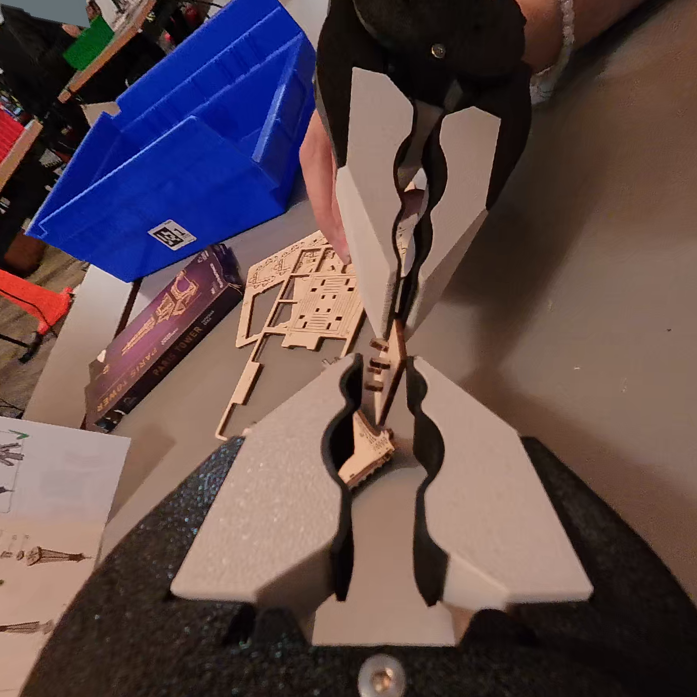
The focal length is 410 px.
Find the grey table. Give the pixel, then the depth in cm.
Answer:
[688,337], 15.8 cm

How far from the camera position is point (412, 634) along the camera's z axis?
0.16 meters

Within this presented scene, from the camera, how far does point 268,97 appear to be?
51.8 centimetres

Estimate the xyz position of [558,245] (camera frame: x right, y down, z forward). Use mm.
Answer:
(115, -54, 220)

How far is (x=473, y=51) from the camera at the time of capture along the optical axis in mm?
179

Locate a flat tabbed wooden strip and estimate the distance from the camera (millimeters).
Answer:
(395, 368), 144 millimeters

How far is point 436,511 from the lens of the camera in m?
0.07

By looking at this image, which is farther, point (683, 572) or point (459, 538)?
point (683, 572)

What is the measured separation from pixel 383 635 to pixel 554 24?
346 mm

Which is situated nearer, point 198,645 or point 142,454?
point 198,645

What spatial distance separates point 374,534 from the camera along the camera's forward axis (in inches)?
7.53

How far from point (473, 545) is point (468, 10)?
208mm

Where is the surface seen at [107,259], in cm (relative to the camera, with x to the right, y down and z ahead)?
(-26.8, -9.3, 50.8)

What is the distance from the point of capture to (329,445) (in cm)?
9.3

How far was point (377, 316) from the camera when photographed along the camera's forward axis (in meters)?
0.16

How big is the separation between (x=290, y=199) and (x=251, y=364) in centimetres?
19.0

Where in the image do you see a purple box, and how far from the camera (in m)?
(163,337), 0.390 m

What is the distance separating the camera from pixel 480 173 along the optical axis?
0.17 m

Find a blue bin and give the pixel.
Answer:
(173, 163)

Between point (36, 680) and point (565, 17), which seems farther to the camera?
point (565, 17)

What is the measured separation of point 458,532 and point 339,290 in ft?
0.80

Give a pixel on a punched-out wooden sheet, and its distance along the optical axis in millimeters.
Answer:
[305,305], 315 millimeters
